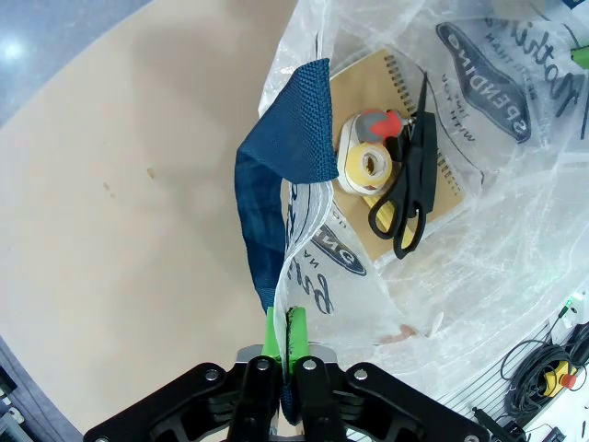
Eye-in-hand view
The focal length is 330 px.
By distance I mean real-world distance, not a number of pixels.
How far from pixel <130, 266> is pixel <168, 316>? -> Close to 7.4 cm.
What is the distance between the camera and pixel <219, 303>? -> Pixel <219, 303> sits about 37.5 cm away.
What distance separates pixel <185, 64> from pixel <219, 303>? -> Approximately 27.5 cm.
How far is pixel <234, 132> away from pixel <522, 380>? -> My estimate is 73.1 cm.
